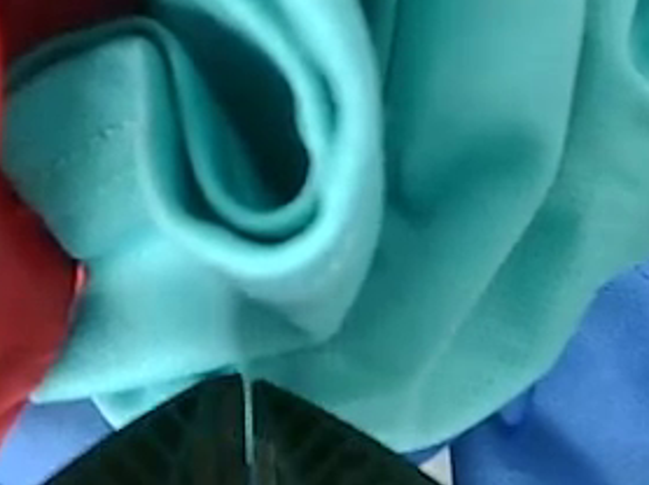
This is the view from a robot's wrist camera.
The z-distance from the camera to the spot at (208, 350) is 13.0 cm.
The z-distance from the camera to the spot at (5, 362) is 11.3 cm.
The z-distance from the camera to the spot at (71, 294) is 13.7 cm.
The z-distance from the camera to the spot at (451, 418) is 13.3 cm.
